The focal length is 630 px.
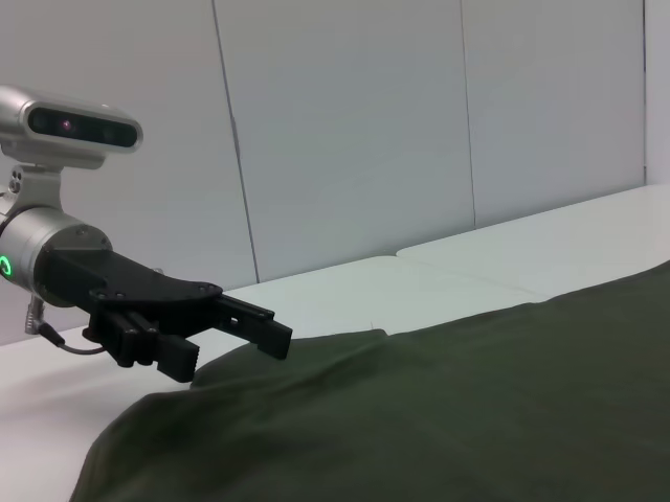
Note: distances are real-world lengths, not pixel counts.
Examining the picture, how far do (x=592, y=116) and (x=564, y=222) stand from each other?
0.782ft

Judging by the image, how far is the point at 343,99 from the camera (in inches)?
35.63

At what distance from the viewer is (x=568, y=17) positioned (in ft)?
3.488

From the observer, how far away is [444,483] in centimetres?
36.8

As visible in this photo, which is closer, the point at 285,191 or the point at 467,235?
the point at 285,191

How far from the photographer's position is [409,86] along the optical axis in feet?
3.118

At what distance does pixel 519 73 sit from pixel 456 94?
129 millimetres

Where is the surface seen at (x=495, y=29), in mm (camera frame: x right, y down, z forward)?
(243, -350, 1003)

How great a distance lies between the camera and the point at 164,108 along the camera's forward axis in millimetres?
797

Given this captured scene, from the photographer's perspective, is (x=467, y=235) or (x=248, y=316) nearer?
(x=248, y=316)

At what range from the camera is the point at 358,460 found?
40.0 centimetres

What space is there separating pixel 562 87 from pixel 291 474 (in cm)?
90.4

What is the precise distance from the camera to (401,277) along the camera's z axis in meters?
0.824

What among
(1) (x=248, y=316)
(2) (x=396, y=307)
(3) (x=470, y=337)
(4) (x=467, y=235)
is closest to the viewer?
(1) (x=248, y=316)

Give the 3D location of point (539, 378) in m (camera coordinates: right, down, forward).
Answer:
(0.151, 0.095, 0.484)

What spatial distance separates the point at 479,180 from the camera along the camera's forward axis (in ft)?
3.421

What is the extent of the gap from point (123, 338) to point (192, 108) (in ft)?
1.660

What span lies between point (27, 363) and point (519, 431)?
0.522 m

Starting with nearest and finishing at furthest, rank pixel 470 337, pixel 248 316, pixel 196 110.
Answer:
pixel 248 316 → pixel 470 337 → pixel 196 110

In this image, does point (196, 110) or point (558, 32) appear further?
point (558, 32)

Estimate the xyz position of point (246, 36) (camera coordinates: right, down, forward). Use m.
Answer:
(-0.122, -0.282, 0.828)

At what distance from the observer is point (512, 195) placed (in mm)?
1081

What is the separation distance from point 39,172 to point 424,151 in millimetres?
619
